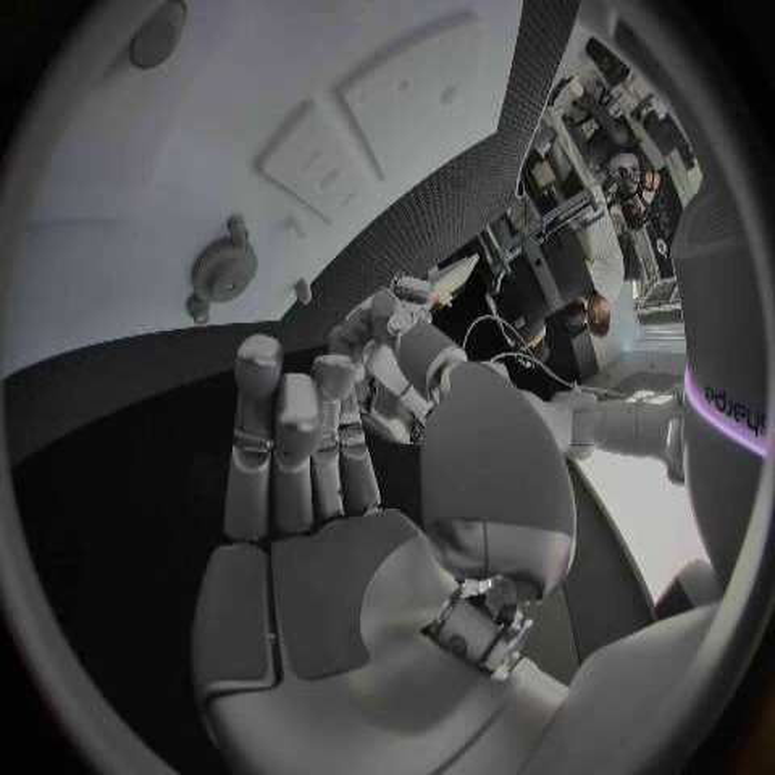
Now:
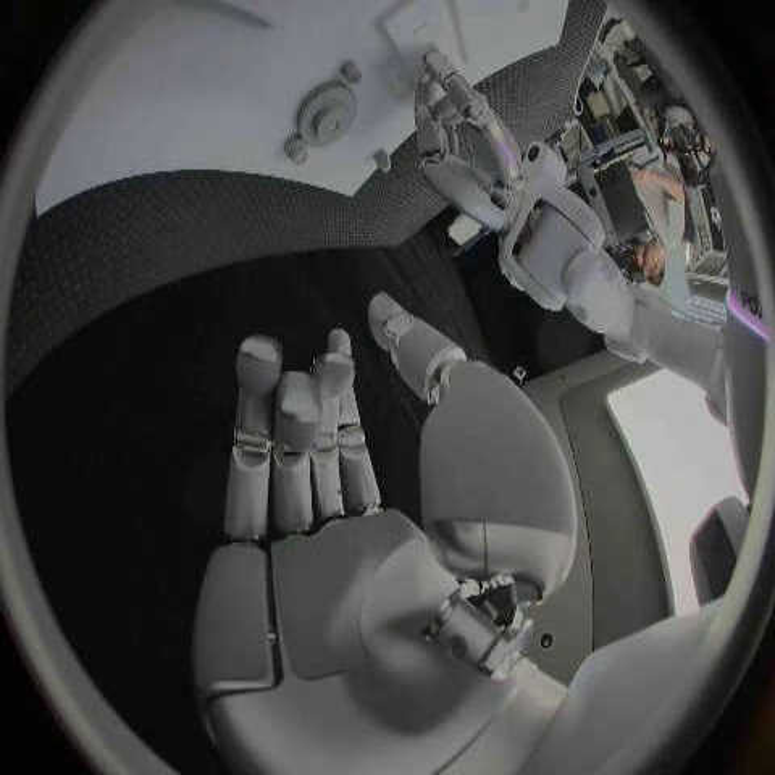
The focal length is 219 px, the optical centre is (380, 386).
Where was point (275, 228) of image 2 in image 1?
[201, 360]
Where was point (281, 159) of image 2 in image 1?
[189, 313]
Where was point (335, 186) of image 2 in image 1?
[257, 318]
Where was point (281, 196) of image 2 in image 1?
[200, 337]
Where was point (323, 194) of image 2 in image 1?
[246, 325]
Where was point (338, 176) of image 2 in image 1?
[258, 310]
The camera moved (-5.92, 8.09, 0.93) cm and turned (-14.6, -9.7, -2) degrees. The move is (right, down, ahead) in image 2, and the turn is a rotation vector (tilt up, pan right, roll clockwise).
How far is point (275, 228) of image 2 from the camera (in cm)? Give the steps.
Match in image 1: (201, 360)
Lens distortion: too large to triangulate
Depth ≈ 27.1 cm
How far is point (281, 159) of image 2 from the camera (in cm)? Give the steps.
Match in image 1: (189, 313)
Lens distortion: too large to triangulate
Depth ≈ 16.6 cm
